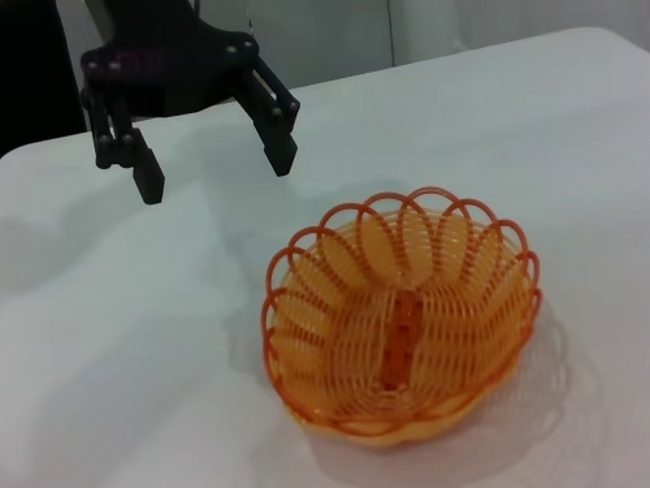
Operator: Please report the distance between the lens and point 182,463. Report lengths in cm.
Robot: I'd estimate 39.2 cm.
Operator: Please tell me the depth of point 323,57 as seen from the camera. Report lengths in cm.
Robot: 208.2 cm from the camera.
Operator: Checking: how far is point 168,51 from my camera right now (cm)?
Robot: It's 37.7 cm away.
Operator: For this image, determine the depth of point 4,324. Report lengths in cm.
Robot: Maybe 50.4 cm.
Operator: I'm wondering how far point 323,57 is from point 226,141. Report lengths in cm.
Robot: About 144.3 cm apart.
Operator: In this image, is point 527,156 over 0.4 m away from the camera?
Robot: yep
